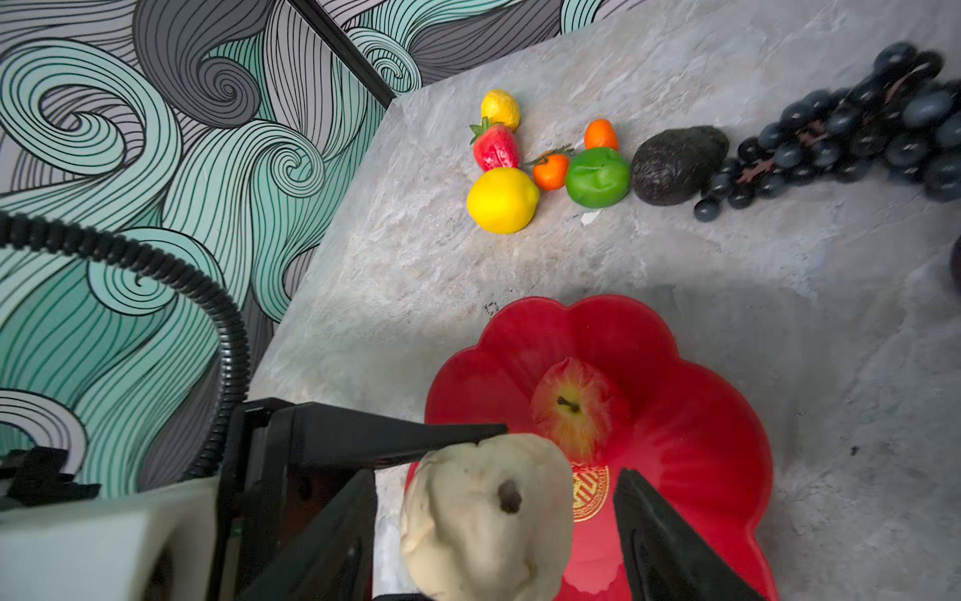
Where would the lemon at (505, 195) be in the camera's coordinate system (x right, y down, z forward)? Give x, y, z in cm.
(1.2, -10.1, 36.2)
